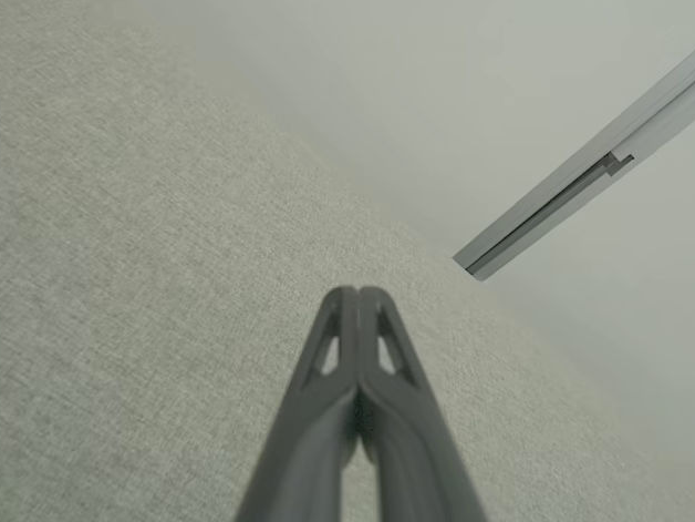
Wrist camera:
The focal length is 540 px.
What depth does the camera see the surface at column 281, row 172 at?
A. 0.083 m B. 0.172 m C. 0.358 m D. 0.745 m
C. 0.358 m
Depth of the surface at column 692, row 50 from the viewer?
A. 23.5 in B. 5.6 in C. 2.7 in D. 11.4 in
A. 23.5 in
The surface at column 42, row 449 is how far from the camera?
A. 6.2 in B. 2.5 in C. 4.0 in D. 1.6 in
A. 6.2 in
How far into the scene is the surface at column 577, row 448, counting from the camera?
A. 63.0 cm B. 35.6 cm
B. 35.6 cm
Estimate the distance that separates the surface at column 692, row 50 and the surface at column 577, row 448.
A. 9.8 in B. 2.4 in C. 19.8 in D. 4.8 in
C. 19.8 in
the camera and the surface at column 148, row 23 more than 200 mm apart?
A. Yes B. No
A. Yes
